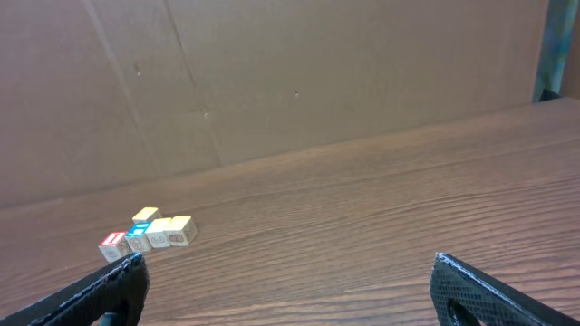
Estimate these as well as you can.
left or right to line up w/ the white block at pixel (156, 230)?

left

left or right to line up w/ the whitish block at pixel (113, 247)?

left

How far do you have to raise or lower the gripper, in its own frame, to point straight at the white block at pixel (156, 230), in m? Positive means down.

0.190

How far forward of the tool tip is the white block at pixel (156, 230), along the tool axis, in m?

0.265

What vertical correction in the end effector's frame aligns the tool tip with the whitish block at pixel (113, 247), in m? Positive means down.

0.208

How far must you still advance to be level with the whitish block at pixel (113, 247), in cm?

24.8

